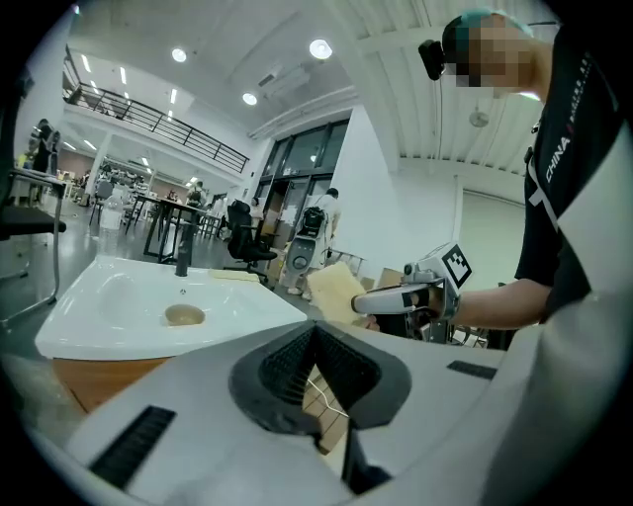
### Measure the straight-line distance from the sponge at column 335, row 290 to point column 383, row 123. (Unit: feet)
Approximately 7.0 feet

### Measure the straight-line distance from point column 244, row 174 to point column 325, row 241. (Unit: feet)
Approximately 18.1 feet

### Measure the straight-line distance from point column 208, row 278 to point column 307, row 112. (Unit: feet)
Approximately 18.2 feet

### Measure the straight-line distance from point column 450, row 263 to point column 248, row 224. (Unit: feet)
Approximately 7.5 feet

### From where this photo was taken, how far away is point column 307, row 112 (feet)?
Approximately 12.3 feet

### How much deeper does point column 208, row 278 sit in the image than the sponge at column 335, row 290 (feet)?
Approximately 0.9 feet

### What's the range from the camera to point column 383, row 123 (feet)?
Approximately 4.6 feet

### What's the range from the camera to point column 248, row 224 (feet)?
Approximately 6.9 feet

